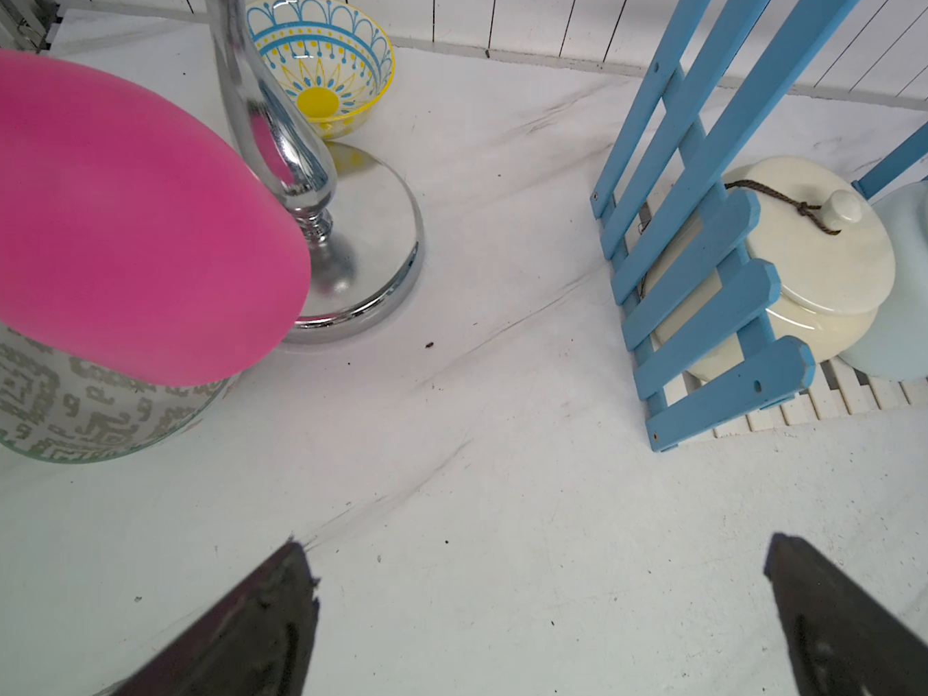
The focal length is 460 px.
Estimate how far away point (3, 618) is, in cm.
22.1
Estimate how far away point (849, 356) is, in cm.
35.7
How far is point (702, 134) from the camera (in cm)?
25.5
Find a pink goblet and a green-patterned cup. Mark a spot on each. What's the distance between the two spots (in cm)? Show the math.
Pink goblet: pixel (64, 204), depth ≈ 11.1 cm
Green-patterned cup: pixel (64, 396), depth ≈ 24.2 cm
Gap in the image plane ≈ 15.0 cm
Depth gap = 24.2 - 11.1 = 13.1 cm
Straight-line distance = sqrt(gap in the image plane^2 + depth gap^2) = sqrt(15.0^2 + 13.1^2) = 19.9 cm
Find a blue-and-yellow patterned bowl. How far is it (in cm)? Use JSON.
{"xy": [317, 61], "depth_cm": 37.7}
